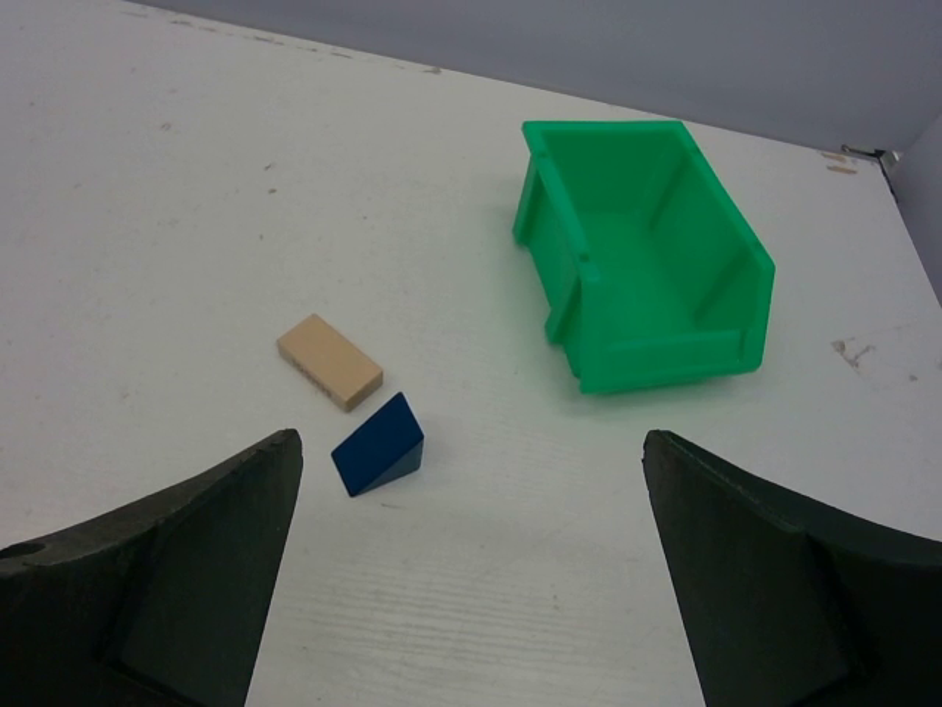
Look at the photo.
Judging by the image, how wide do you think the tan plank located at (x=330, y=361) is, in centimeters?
Close to 3.1 cm.

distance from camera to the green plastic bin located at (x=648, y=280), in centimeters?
The camera is 42.2 cm from the green plastic bin located at (x=648, y=280).

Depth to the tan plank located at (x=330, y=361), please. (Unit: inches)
I'd estimate 12.9 in.

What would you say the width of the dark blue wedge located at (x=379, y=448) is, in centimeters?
I'd estimate 3.3 cm.

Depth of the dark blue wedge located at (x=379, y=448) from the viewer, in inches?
It's roughly 11.6 in from the lens.

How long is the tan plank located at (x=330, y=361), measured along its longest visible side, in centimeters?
Roughly 6.1 cm.

